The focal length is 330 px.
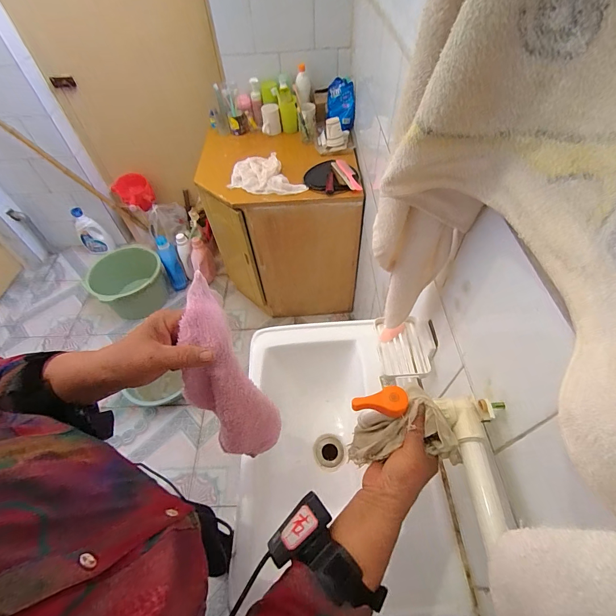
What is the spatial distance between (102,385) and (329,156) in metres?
1.27

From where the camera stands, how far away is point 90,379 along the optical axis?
32.1 cm

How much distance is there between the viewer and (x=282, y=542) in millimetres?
329

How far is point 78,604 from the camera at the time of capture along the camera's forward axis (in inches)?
8.16

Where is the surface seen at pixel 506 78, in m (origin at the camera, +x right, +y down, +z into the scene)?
(0.147, -0.170, 0.243)

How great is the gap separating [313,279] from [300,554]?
4.125ft

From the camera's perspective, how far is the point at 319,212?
4.035 feet

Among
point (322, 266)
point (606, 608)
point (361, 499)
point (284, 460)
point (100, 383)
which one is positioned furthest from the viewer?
point (322, 266)

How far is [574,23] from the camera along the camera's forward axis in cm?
20.9

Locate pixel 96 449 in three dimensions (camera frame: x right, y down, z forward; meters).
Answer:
(-0.196, 0.132, 0.305)

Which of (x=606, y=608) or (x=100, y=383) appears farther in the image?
(x=100, y=383)

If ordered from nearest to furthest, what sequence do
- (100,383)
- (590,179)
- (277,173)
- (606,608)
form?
(606,608) < (590,179) < (100,383) < (277,173)

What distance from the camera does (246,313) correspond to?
1669 mm

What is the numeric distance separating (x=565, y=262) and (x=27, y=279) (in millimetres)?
2553

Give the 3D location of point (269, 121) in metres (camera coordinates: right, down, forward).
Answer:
(-0.169, -0.821, 1.440)

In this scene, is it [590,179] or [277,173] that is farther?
[277,173]

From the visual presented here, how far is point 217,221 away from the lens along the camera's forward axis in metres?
1.75

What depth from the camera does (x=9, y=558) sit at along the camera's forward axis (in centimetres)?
19.0

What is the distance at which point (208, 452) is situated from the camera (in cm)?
133.3

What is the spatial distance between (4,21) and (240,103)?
1.03 metres

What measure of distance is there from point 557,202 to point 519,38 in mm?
118

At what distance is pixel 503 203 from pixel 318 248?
110.0 centimetres

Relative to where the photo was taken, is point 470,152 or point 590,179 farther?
point 470,152
